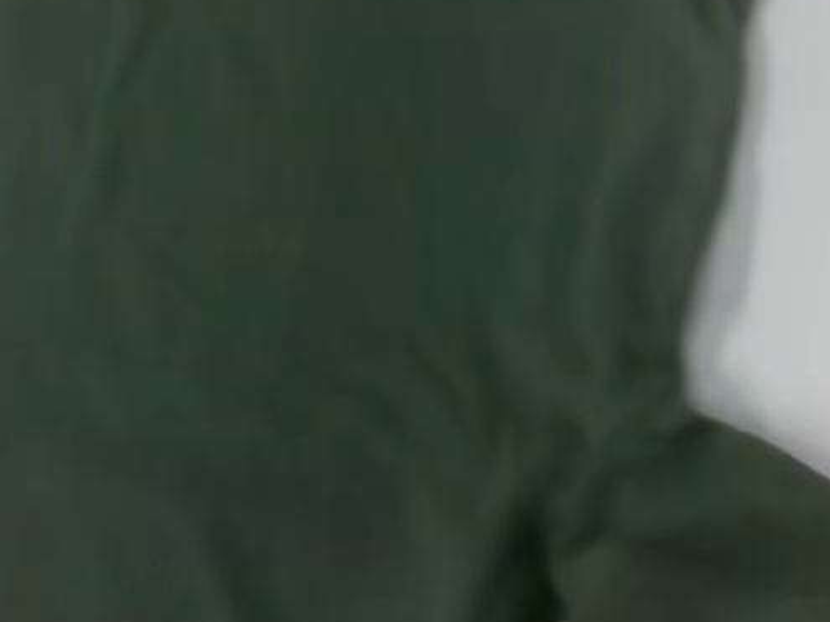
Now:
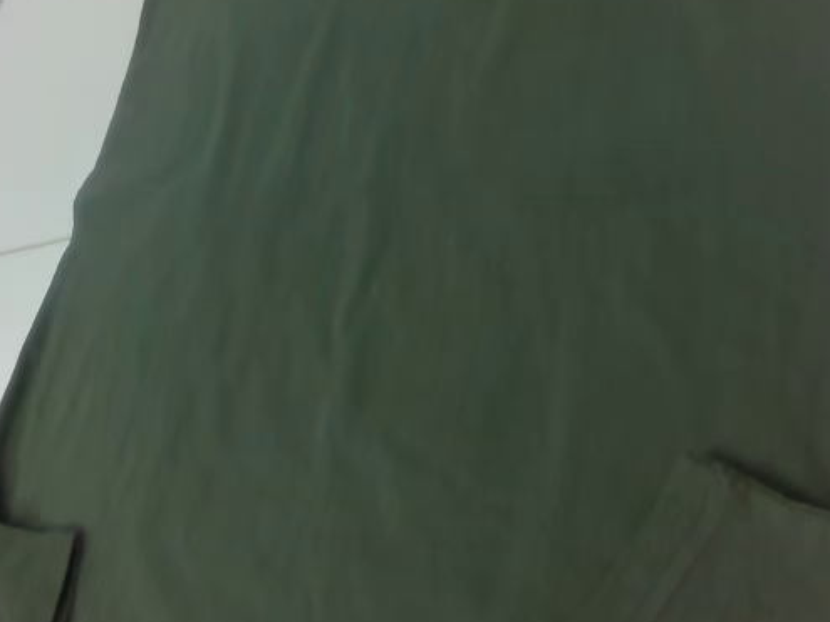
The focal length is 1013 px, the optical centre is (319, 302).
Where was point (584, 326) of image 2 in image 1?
[326, 143]
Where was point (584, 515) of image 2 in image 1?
[302, 313]
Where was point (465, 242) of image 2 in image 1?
[226, 51]
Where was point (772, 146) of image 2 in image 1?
out of view
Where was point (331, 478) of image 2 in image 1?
[67, 268]
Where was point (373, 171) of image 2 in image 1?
out of view
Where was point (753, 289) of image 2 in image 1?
[476, 123]
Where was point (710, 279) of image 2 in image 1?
[441, 110]
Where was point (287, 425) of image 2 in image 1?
[27, 213]
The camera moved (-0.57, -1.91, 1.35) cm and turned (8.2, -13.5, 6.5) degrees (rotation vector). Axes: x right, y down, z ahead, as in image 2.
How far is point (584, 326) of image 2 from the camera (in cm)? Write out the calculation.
In image 1: (326, 143)
Lens distortion: small
Without the rotation = (326, 143) rotated by (-8.2, 13.5, -6.5) degrees = (558, 274)
Parallax in y = 274 - 326 = -52 px
Pixels from centre = 274 - 302 = -28 px
Depth = (focal length * move down - pixels from centre * move ahead) / parallax = (1013 * (-1.91) - (-28) * 1.35) / (-52) = (-1934.83 - (-37.8)) / (-52) = -1897.03 / (-52) = 36.5 cm
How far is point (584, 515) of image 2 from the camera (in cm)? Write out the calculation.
In image 1: (302, 313)
Lens distortion: small
Without the rotation = (302, 313) rotated by (-8.2, 13.5, -6.5) degrees = (555, 450)
Parallax in y = 450 - 515 = -65 px
Pixels from centre = 450 - 302 = 148 px
Depth = (focal length * move down - pixels from centre * move ahead) / parallax = (1013 * (-1.91) - 148 * 1.35) / (-65) = (-1934.83 - 199.8) / (-65) = -2134.63 / (-65) = 32.8 cm
